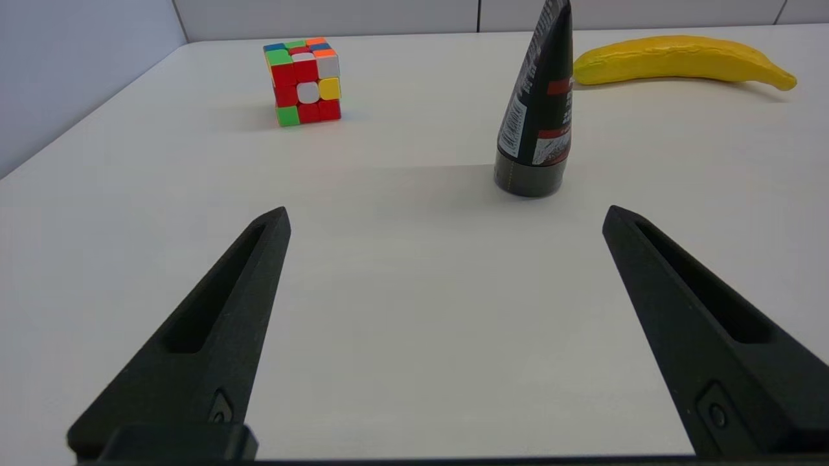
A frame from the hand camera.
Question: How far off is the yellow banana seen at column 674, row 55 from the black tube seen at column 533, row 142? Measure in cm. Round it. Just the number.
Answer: 27

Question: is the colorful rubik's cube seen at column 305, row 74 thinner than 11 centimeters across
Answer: yep

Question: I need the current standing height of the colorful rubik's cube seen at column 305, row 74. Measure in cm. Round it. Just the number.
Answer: 6

